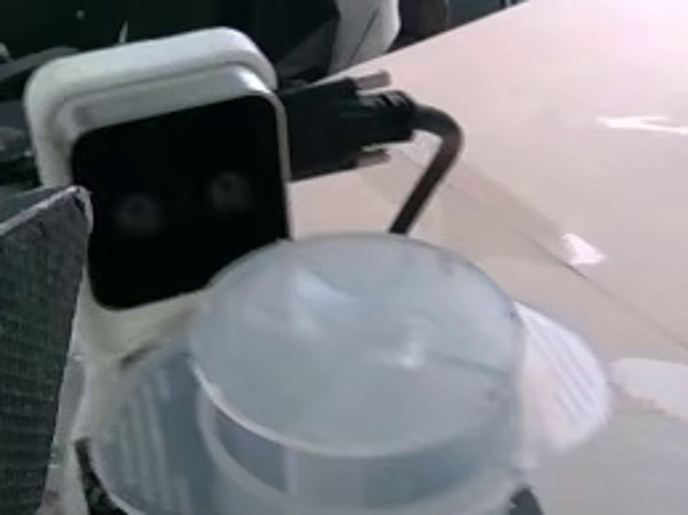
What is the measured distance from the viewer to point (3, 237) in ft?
0.274

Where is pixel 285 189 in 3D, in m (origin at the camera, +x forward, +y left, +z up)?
(0.211, 0.012, 0.014)

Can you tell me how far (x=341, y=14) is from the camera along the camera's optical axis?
1.114 meters

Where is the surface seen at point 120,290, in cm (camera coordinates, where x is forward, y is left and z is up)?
(20.6, 4.3, -0.6)

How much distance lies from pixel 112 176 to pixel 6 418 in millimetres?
118

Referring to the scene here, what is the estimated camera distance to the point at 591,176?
581mm

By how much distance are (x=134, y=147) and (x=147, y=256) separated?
0.072 feet

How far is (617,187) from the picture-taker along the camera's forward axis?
56.4 centimetres

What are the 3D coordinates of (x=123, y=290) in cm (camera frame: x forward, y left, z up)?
(20.6, 4.3, -0.6)

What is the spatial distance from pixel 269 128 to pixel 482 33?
2.054 ft

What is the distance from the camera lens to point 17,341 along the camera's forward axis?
0.085 metres

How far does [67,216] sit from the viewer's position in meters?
0.099

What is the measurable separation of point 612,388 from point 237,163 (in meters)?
0.274

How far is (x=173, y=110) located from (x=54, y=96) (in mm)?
22

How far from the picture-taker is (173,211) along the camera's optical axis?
0.202 meters

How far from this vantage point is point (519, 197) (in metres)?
0.578

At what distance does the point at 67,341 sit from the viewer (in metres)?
0.098
